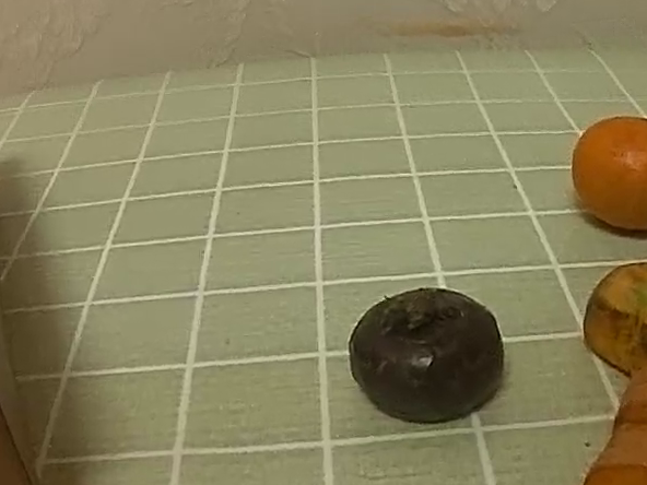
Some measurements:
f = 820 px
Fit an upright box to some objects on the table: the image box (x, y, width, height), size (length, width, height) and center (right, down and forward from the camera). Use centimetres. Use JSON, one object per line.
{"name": "dark purple round vegetable", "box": [349, 288, 155, 135], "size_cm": [3.6, 2.4, 2.2], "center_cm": [2.6, 3.1, 20.1]}

